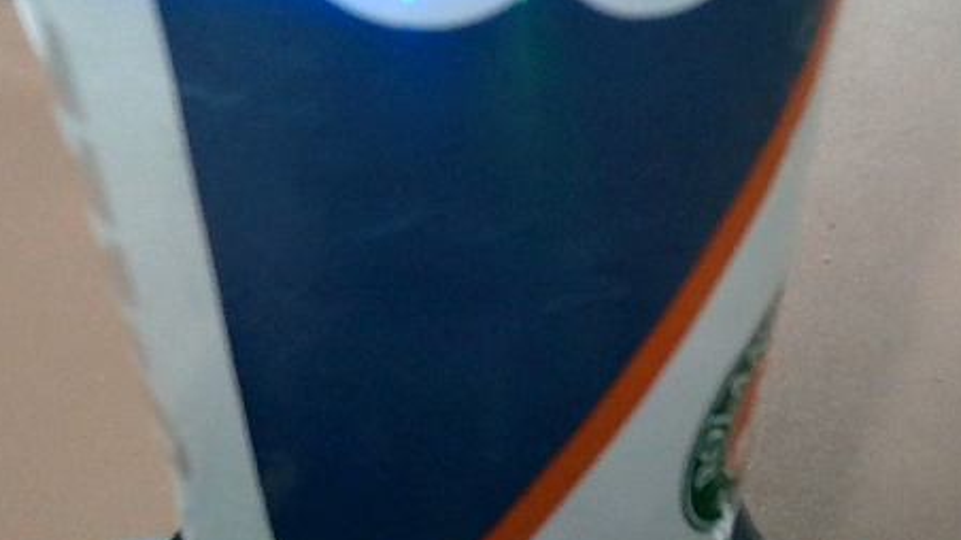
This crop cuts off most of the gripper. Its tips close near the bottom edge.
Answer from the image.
Input: Depth to the can near 468,177, please.
Options: 12 cm | 6 cm
Output: 6 cm
Input: wrist cam says up or down from the gripper axis for the can near 468,177?
Options: down | up
Output: up
